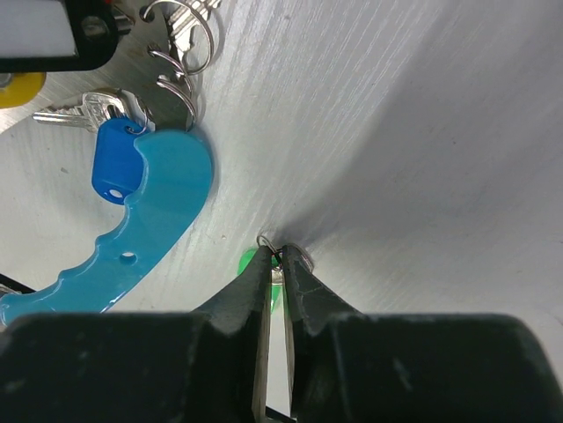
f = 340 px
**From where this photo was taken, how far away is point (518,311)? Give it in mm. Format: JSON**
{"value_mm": 137}

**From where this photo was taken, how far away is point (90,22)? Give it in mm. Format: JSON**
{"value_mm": 93}

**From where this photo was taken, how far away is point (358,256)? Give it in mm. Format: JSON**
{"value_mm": 145}

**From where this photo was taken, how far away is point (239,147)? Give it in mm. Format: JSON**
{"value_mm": 129}

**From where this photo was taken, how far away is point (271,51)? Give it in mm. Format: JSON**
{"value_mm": 104}

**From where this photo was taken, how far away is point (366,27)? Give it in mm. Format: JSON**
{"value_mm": 92}

